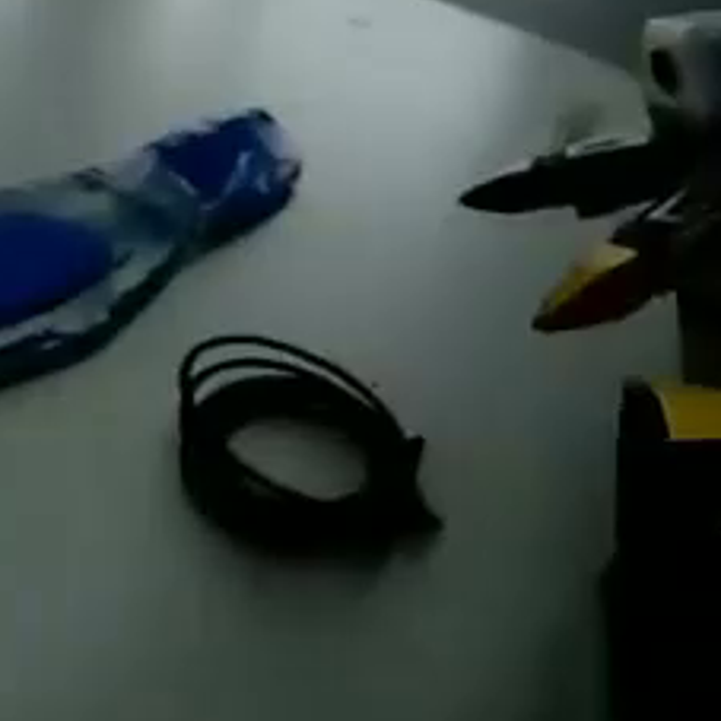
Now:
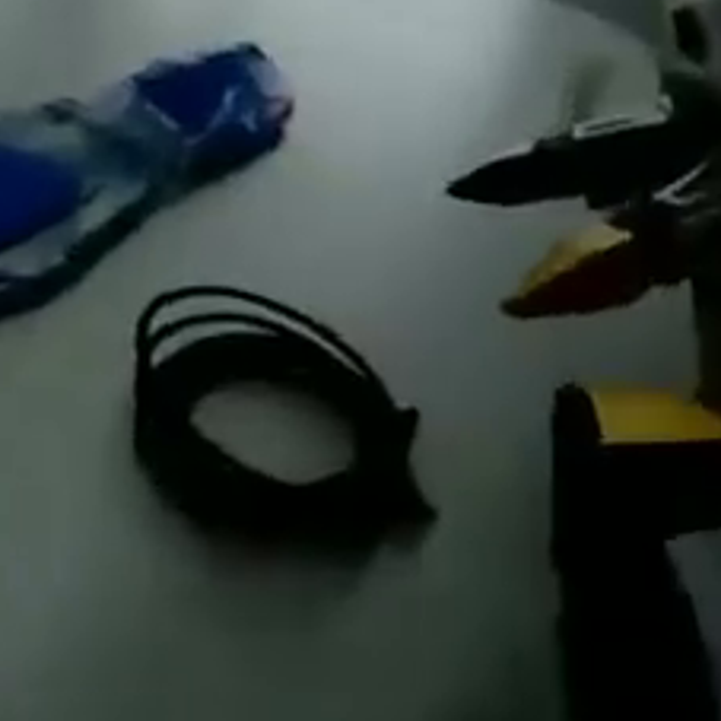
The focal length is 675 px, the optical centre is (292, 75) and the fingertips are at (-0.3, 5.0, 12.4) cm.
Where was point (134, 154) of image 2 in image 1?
[161, 220]
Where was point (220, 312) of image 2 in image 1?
[247, 358]
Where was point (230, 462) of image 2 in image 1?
[265, 483]
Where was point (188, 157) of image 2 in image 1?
[205, 221]
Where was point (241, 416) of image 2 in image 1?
[269, 447]
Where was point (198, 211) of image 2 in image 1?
[215, 270]
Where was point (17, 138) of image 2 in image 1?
[53, 206]
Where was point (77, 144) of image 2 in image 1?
[108, 211]
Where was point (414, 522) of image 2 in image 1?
[421, 533]
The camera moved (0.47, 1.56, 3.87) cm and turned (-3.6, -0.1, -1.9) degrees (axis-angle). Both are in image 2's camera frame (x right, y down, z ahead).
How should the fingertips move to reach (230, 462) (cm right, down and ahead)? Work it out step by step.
Match in image 1: (265, 483)
Lens distortion: too large to triangulate
Estimated depth: about 20.4 cm
Right of the camera: about -2.1 cm
Down from the camera: about 13.3 cm
Offset = (right, down, depth) - fingertips = (-2.1, 13.3, 20.4) - (-0.3, 5.0, 12.4) = (-1.8, 8.3, 8.0) cm
Is that point where the fingertips would close? no
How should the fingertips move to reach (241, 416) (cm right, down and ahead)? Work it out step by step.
Match in image 1: (269, 447)
Lens distortion: too large to triangulate
Estimated depth: about 23.4 cm
Right of the camera: about -1.9 cm
Down from the camera: about 13.0 cm
Offset = (right, down, depth) - fingertips = (-1.9, 13.0, 23.4) - (-0.3, 5.0, 12.4) = (-1.6, 8.0, 11.0) cm
Is that point where the fingertips would close? no
